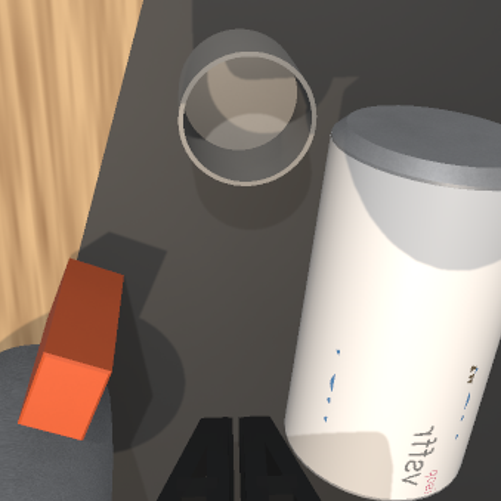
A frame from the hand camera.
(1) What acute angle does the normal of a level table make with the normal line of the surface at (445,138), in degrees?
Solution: 90 deg
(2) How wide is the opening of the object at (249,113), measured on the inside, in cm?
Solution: 3.8cm
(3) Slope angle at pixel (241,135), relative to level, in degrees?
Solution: 0 deg
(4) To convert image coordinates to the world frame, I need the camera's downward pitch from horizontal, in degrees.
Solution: 62 deg
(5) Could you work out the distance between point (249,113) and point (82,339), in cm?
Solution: 9.1cm
